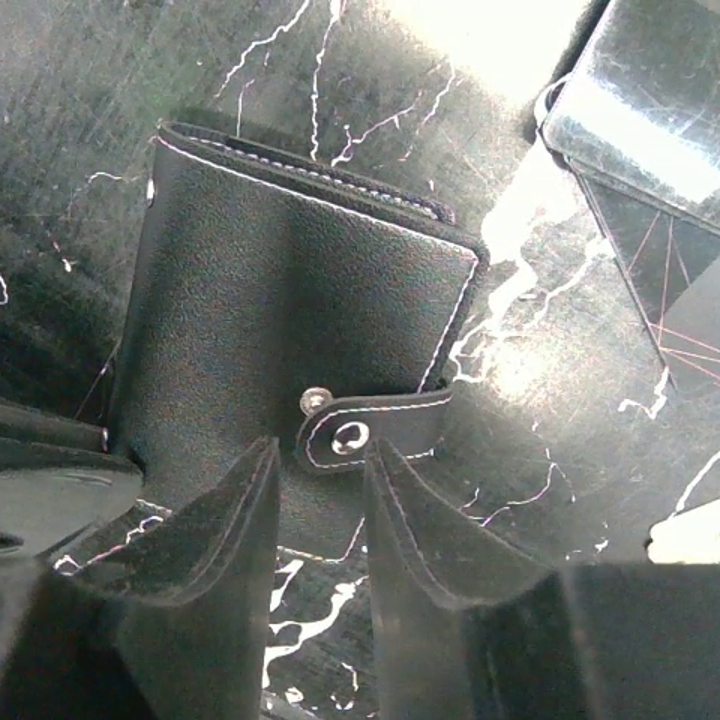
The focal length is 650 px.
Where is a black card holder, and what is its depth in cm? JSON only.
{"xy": [306, 276], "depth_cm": 15.3}
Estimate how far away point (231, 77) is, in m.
0.151
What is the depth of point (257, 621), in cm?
10.6
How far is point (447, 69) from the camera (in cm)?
14.6
